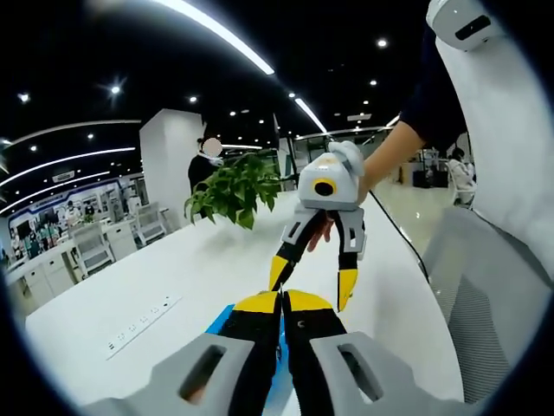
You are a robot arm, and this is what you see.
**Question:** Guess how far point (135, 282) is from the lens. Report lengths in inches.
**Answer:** 17.1 in from the camera.

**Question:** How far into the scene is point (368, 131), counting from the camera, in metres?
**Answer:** 5.095 m, roughly.

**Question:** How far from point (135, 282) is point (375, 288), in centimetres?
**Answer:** About 70.4 cm, straight-line.

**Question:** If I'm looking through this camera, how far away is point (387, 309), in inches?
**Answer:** Roughly 9.8 in from the viewpoint.

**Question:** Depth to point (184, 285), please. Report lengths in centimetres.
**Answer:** 43.1 cm or so.

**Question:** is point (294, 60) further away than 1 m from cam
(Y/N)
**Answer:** Y

